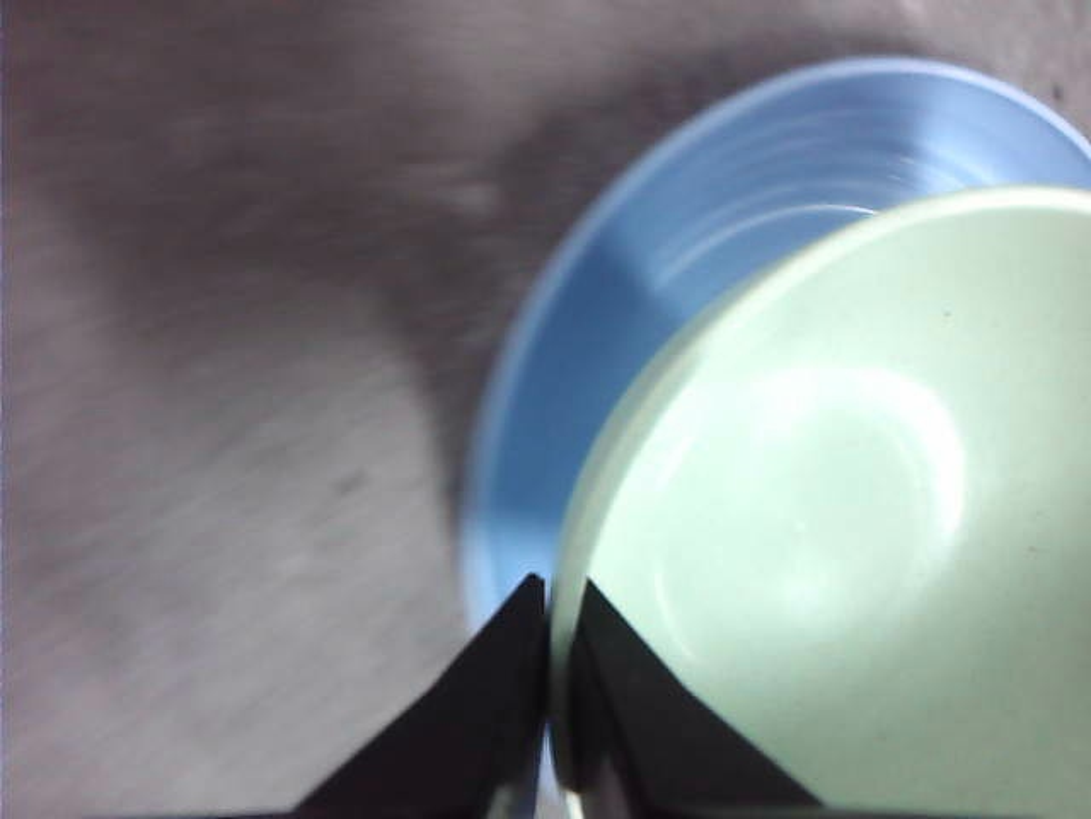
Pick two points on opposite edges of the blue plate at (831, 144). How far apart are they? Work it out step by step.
Real size ~ 14.8 cm
Opposite edges: (471, 457), (993, 79)
Size in pixels = sqrt((993 - 471)**2 + (457 - 79)**2) = 644 px
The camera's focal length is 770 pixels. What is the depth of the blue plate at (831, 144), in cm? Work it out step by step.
Distance from the camera = focal length * real size / size in pixels = 770 * 14.8 / 644 = 17.7 cm
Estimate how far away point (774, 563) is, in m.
0.167
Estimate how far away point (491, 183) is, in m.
0.176
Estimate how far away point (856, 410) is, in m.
0.162
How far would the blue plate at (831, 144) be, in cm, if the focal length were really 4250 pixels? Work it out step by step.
Distance from the camera = focal length * real size / size in pixels = 4250 * 14.8 / 644 = 97.7 cm
